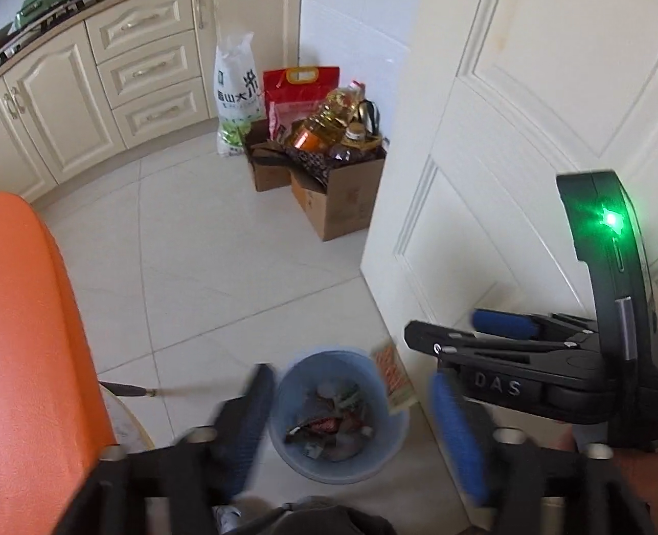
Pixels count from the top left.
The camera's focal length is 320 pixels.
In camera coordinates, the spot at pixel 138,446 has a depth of 28.7 cm.
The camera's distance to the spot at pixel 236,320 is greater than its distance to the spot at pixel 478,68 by 50.8 cm.
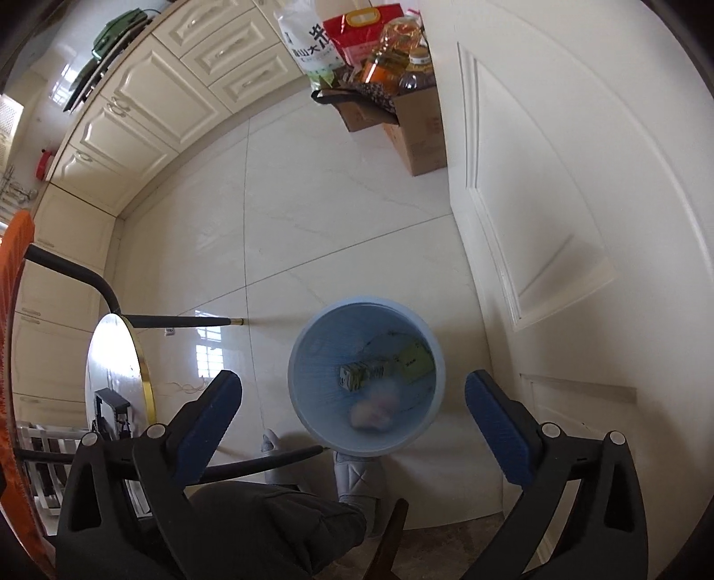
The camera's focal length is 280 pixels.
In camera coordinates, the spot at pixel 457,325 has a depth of 59.2 cm.
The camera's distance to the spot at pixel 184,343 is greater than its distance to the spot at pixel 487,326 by 32.7 cm.
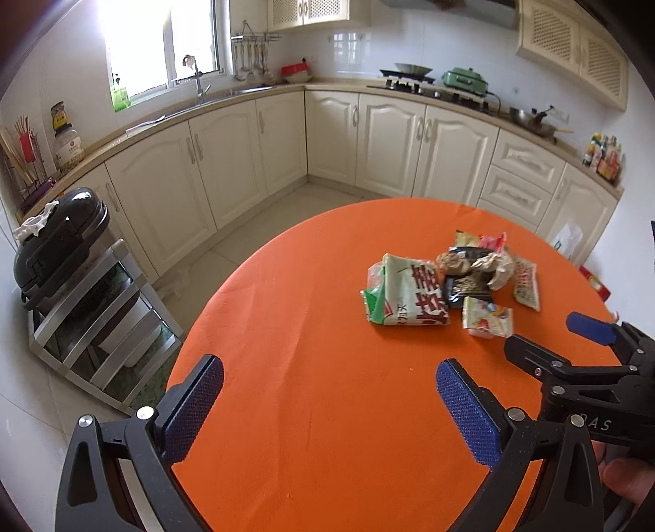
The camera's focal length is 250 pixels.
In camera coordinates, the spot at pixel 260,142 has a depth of 130.9 cm.
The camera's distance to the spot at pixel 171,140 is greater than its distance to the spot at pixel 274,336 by 60.1 cm.
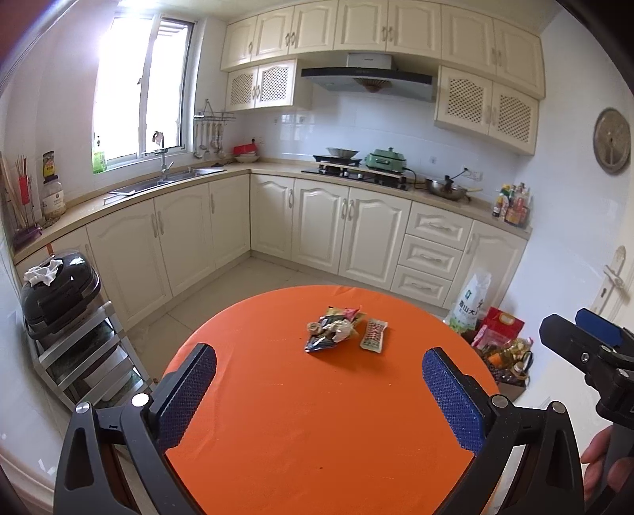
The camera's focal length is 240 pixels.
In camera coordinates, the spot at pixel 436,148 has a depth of 166.3 cm.
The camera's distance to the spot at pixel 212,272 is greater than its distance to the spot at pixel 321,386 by 142.9 cm.
